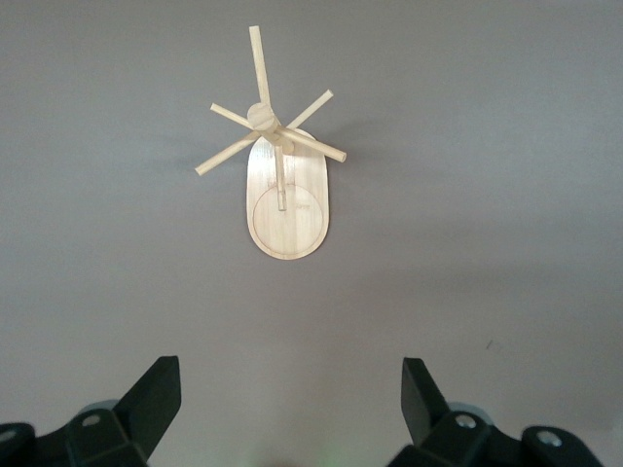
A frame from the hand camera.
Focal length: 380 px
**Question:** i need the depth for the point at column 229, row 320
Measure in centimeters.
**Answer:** ~67.2 centimeters

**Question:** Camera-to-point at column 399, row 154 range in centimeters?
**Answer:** ~62.7 centimeters

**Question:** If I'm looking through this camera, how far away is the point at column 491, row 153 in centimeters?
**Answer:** ~62.5 centimeters

